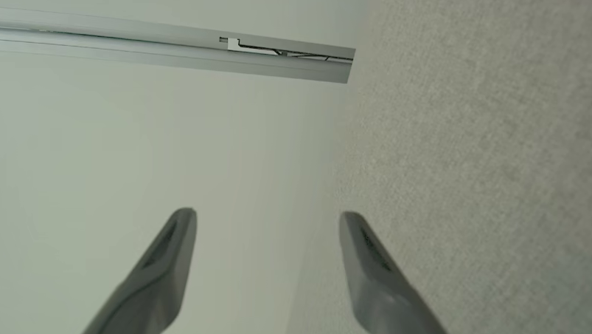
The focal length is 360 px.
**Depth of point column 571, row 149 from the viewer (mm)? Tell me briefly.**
Looking through the camera, point column 571, row 149 is about 127 mm away.

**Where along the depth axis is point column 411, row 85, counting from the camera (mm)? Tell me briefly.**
The distance between the lens and point column 411, row 85 is 237 mm.

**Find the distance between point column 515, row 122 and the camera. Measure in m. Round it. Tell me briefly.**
From the viewpoint of this photo, point column 515, row 122 is 0.15 m away.

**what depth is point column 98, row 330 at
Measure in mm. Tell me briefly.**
Seen from the camera, point column 98, row 330 lies at a depth of 63 mm.

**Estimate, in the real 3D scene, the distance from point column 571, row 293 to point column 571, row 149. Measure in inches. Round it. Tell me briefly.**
The distance of point column 571, row 293 from point column 571, row 149 is about 2 in.

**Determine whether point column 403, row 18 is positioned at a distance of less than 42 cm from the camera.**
yes

